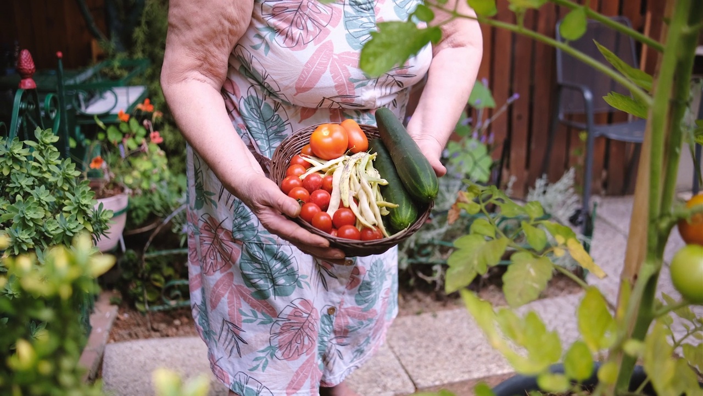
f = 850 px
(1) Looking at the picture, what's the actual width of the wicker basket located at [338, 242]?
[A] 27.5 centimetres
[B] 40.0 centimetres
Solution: [A]
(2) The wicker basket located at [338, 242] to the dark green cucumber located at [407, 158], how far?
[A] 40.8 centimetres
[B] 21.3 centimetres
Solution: [B]
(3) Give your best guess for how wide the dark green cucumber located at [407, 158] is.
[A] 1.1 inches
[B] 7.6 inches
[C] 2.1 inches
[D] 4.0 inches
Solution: [C]
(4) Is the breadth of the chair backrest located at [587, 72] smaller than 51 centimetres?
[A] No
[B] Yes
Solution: [B]
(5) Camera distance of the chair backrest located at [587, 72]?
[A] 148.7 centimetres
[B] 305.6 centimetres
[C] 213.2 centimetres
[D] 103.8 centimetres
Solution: [B]
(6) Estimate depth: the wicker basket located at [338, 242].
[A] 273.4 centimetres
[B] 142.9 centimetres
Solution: [B]
